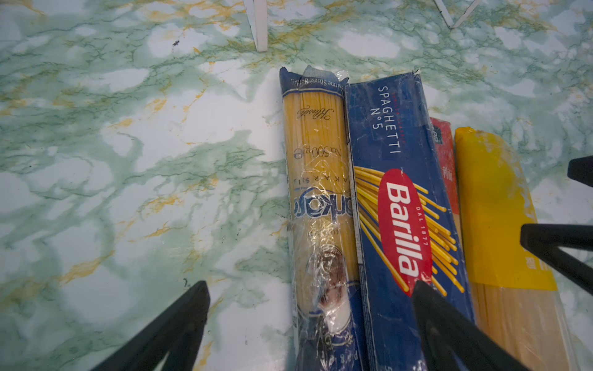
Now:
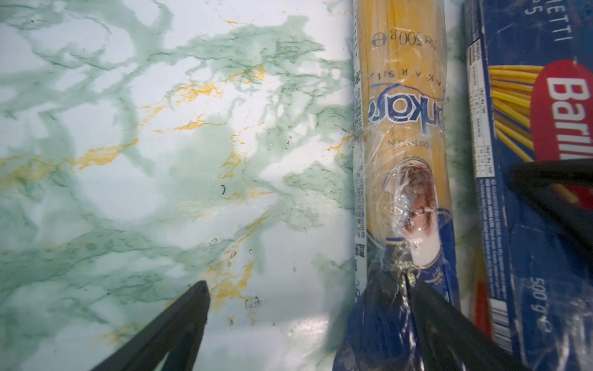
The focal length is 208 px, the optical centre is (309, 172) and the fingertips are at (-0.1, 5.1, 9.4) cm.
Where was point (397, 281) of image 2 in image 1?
[317, 348]
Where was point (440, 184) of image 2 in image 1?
[349, 260]
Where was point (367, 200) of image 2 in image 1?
[296, 280]
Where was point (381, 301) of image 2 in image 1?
[307, 364]
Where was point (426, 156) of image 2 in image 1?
[337, 241]
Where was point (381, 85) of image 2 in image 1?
[301, 189]
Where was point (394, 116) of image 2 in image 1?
[310, 213]
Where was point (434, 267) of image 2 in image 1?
[345, 331]
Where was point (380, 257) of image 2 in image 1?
[306, 327]
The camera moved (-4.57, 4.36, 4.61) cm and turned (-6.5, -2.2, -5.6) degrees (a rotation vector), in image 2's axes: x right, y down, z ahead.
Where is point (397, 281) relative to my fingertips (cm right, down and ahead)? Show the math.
Match in image 1: (317, 348)
Lens distortion: small
Corrected for the turn = (317, 348) rotated by (6.5, 2.2, 5.6) degrees = (309, 311)
Parallax in x = 309 - 397 = -88 px
Pixels from centre = 309 - 309 = 0 px
Depth = (focal length * move right - pixels from centre * move ahead) / parallax = (208 * (-4.57) - 0 * 4.61) / (-88) = (-950.56 - 0) / (-88) = -950.56 / (-88) = 10.8 cm
Right of the camera ~ 4.6 cm
Down from the camera ~ 5.3 cm
Offset = (right, down, depth) - fingertips = (4.6, 5.3, 10.8) - (-0.1, 5.1, 9.4) = (4.7, 0.2, 1.4) cm
If I closed now, would that point be between the fingertips? maybe
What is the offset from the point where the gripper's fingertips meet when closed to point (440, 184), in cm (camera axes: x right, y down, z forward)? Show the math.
Match in image 1: (349, 260)
Lens distortion: small
Corrected for the turn = (349, 260) rotated by (6.5, 2.2, 5.6) degrees = (348, 238)
Parallax in x = 348 - 440 = -92 px
Pixels from centre = 348 - 309 = 39 px
Depth = (focal length * move right - pixels from centre * move ahead) / parallax = (208 * (-4.57) - 39 * 4.61) / (-92) = (-950.56 - 179.79) / (-92) = -1130.35 / (-92) = 12.3 cm
Right of the camera = (x - centre x) * depth / focal length = (440 - 309) * 12.3 / 208 = 7.7 cm
Down from the camera = (y - centre y) * depth / focal length = (184 - 172) * 12.3 / 208 = 0.7 cm
Offset = (right, down, depth) - fingertips = (7.7, 0.7, 12.3) - (-0.1, 5.1, 9.4) = (7.8, -4.4, 2.9) cm
If I closed now, would that point be between the fingertips? no
